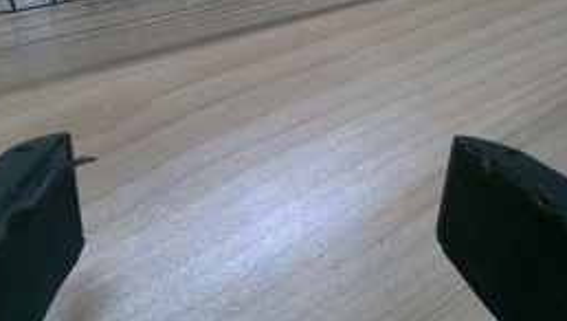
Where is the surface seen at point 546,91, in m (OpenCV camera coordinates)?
(0.107, -0.028, 0.208)

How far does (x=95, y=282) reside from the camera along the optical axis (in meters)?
0.116

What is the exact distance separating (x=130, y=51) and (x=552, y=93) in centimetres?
16.9

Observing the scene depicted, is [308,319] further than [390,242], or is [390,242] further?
[390,242]

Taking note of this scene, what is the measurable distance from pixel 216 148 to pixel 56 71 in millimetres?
59

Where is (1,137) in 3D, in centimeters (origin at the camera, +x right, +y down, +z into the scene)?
(-8.3, -0.7, 13.1)

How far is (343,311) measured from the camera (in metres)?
0.130

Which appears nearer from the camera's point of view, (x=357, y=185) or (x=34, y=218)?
(x=34, y=218)

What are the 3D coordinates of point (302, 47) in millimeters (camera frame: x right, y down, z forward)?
(6, -43, 186)

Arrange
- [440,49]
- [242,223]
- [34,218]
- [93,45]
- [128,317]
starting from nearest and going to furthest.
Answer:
[34,218] < [128,317] < [242,223] < [93,45] < [440,49]

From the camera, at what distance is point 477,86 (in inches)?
7.81

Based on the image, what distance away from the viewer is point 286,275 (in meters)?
0.131

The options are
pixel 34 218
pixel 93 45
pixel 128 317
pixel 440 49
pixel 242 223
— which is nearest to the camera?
pixel 34 218

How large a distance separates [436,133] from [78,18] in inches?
5.31

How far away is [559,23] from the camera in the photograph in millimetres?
242

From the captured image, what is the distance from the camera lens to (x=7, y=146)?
131 millimetres

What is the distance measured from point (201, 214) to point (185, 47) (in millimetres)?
68

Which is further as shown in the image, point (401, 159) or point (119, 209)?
point (401, 159)

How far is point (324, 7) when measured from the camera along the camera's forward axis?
0.204 metres

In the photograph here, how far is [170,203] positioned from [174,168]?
0.012 m

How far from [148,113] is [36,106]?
3.4cm

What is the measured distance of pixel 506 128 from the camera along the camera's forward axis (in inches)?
7.42

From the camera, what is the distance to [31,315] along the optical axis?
0.252 feet
